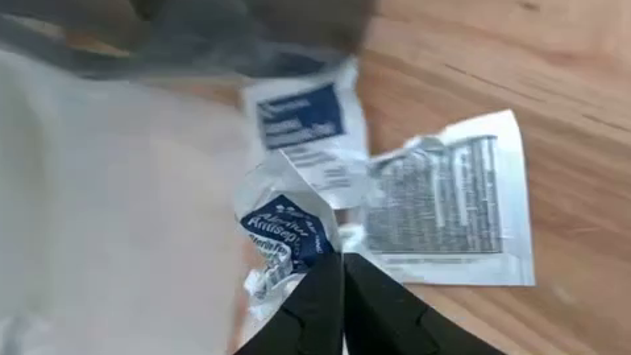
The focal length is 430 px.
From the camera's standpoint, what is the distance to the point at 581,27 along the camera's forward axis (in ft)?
0.36

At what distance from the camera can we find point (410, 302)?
0.08 m

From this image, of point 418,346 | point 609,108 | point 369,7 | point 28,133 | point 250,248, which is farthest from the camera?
point 28,133

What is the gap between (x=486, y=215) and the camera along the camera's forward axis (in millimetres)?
125

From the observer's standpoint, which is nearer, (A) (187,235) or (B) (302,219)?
(B) (302,219)

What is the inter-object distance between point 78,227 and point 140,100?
0.09 m

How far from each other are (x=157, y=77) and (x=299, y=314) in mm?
146

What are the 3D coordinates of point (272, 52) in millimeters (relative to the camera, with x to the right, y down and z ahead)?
(-16, -44, 154)

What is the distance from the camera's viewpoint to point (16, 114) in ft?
0.69

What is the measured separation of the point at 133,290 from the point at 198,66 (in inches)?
4.57

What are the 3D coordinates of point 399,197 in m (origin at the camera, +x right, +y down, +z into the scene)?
(0.027, 0.006, 0.138)

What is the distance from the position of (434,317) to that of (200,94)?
0.455 feet

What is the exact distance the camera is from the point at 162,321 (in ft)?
0.66

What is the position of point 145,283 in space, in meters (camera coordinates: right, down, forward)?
(-0.083, 0.051, 0.204)

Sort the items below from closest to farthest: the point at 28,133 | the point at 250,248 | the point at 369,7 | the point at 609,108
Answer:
the point at 609,108 → the point at 369,7 → the point at 250,248 → the point at 28,133

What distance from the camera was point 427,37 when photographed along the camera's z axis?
0.428 ft

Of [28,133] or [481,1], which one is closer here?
[481,1]

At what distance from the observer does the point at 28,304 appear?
0.24 metres

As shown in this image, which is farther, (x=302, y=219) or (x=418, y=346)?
(x=302, y=219)

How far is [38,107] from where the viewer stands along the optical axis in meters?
0.22

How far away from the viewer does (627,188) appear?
0.355 ft

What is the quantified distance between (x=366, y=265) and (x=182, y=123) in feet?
0.39

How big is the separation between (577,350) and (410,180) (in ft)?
0.22
